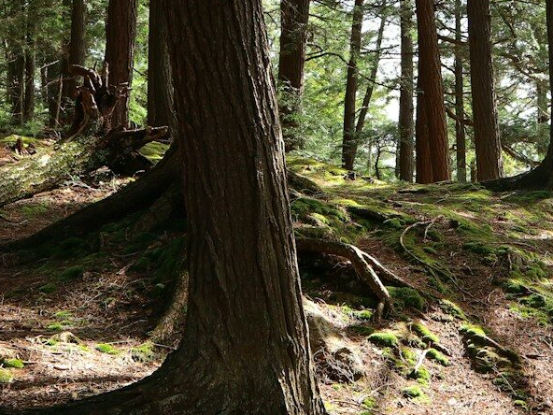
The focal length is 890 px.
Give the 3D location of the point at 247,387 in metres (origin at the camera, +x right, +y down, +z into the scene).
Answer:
(-0.16, 1.01, 5.13)

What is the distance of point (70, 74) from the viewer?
11.6 metres

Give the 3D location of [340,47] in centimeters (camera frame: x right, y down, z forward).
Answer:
(144, -357, 1962)

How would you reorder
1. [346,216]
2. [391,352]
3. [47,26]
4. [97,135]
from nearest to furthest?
1. [391,352]
2. [346,216]
3. [97,135]
4. [47,26]

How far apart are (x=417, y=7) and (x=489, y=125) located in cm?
240

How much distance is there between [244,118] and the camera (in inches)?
197

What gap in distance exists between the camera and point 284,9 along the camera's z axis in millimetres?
18215

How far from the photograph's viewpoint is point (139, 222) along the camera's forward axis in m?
8.23

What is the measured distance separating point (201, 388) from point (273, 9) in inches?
625

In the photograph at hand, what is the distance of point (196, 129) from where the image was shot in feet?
16.5

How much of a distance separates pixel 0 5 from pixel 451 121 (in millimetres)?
13705

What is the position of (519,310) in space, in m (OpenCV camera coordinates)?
(2.26, 0.95, 8.21)

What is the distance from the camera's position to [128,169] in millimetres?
10777

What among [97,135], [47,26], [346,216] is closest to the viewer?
[346,216]

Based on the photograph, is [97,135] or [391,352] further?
[97,135]

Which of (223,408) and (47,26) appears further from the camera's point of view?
(47,26)

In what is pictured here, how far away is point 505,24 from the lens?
18253 millimetres

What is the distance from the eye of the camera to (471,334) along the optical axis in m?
7.62

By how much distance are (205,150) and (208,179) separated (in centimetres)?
17

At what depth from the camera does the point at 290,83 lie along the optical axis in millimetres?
16456

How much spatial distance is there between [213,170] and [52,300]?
286cm

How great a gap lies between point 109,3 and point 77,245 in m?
4.43

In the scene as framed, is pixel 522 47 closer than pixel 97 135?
No
